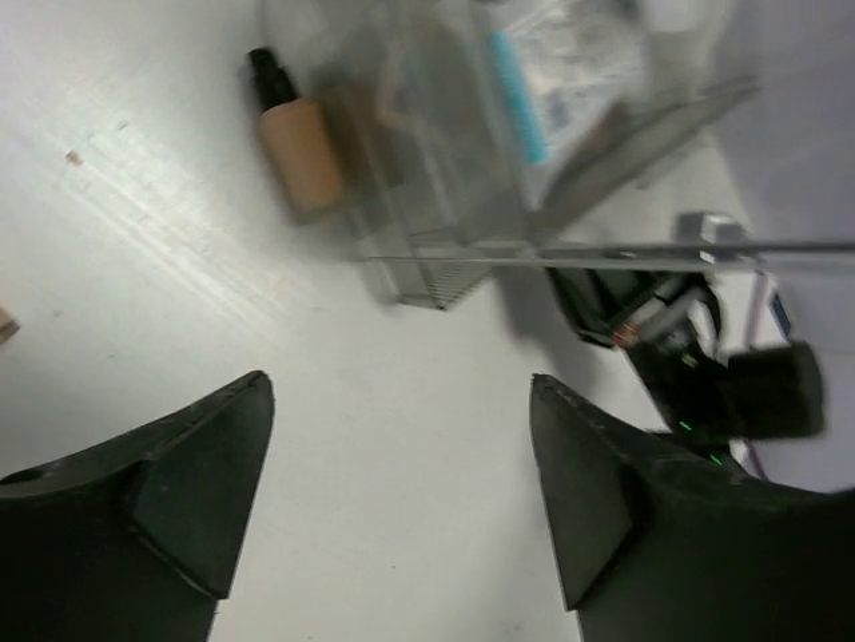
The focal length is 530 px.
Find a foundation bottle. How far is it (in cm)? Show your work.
Pixel: (297, 145)
Endpoints: (260, 143), (322, 119)
Apparent span = sqrt((322 - 260)**2 + (143 - 119)**2) = 66 px
True span ~ 4.1 cm
Distance from the camera = focal length * true span / apparent span = 530 * 4.1 / 66 = 32.9 cm
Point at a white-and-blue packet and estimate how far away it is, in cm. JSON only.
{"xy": [561, 67], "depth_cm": 24.3}
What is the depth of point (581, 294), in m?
0.398
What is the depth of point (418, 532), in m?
0.422
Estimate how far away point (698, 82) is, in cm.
31.7
